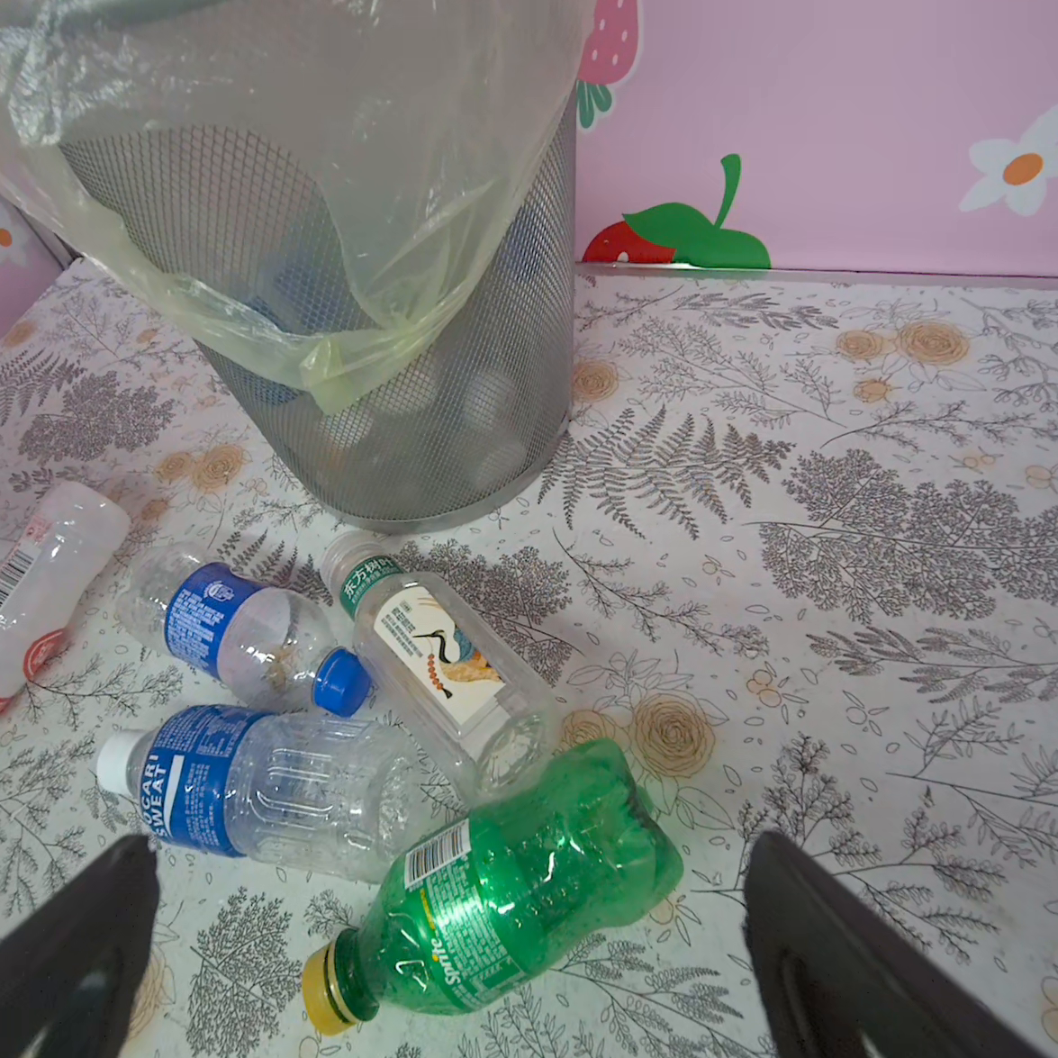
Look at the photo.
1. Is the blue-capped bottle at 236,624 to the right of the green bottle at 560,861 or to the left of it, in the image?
Left.
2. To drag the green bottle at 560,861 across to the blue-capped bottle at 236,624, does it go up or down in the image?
Up.
